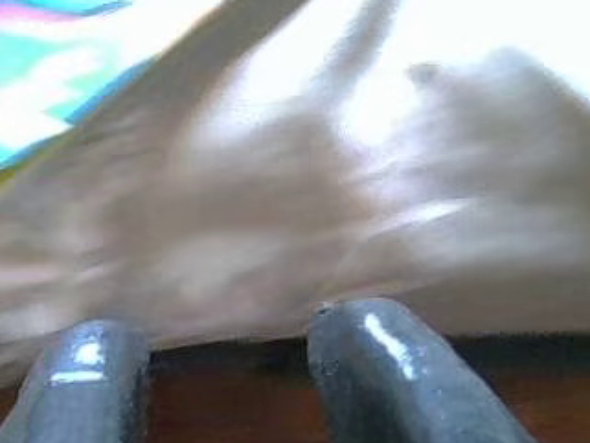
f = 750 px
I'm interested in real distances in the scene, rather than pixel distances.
### How far do you reckon point 544,204 is from point 559,179? Roughly is fine.
1 centimetre

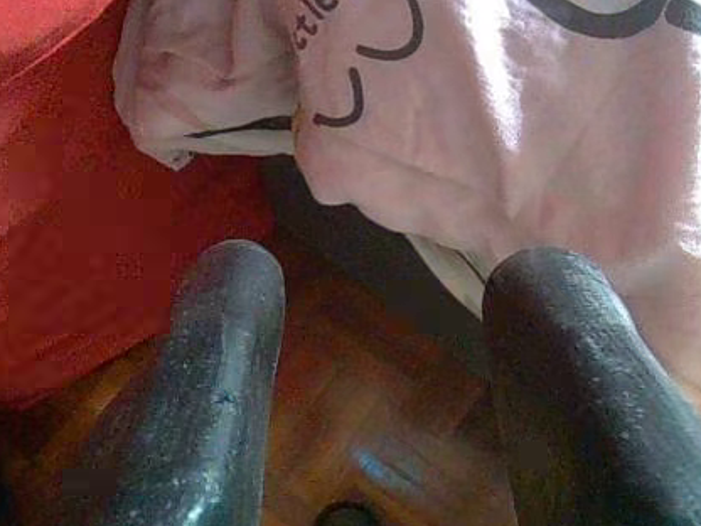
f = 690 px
### How far do you reckon the wooden floor @ 366,420 is from point 464,125? Roughly is fine.
43 centimetres

